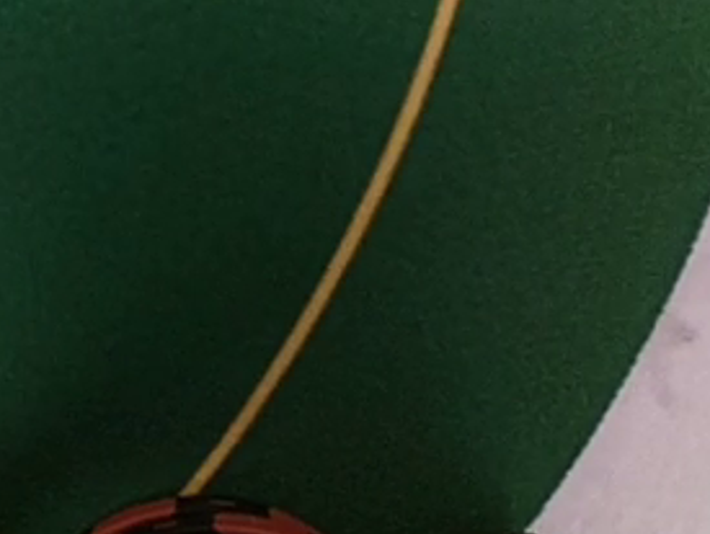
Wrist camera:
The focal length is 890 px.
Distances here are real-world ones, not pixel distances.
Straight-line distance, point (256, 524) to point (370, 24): 5.4 centimetres.
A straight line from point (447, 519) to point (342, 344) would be 2.6 centimetres long.
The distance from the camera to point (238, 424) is 9.5 centimetres.
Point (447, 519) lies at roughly 10.2 centimetres from the camera.
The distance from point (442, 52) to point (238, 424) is 4.5 centimetres.
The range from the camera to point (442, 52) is 8.7 centimetres.
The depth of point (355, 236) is 9.1 centimetres.
